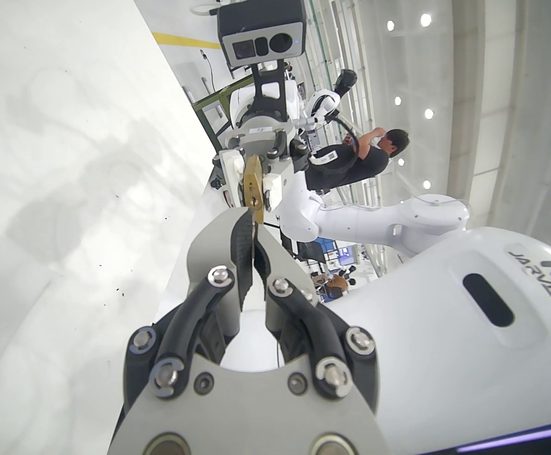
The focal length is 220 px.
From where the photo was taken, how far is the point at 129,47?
1.279ft

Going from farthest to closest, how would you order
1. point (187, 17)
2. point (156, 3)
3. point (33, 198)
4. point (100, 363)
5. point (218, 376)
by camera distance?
point (187, 17) > point (156, 3) > point (100, 363) > point (33, 198) > point (218, 376)

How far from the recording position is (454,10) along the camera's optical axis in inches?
118.93

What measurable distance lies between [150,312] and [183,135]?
41.1cm

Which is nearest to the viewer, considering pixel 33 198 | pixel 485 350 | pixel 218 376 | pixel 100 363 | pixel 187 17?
pixel 218 376

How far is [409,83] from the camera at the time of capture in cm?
441.9

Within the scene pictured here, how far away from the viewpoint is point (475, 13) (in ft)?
9.077

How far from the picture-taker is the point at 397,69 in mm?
4477

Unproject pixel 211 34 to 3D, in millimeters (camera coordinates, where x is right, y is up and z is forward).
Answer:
(-1083, 3315, 3573)

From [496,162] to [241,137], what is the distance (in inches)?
207.01

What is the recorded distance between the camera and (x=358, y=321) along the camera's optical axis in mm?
325

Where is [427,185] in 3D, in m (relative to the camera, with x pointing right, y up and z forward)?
(3.344, 0.923, 5.021)

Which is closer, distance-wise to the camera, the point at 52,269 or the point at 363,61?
the point at 52,269

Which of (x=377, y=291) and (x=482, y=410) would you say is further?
(x=377, y=291)

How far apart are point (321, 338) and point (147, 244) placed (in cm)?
32.0

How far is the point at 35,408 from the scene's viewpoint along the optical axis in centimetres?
14.0

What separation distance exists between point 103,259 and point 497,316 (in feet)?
1.450

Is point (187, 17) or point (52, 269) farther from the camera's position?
point (187, 17)

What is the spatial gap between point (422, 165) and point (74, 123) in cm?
594.6

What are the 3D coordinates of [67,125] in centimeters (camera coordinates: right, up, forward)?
(-25.1, 12.4, 23.6)

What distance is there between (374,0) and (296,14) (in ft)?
19.568

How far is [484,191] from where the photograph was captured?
4.060 metres

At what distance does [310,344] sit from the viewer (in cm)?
6.8
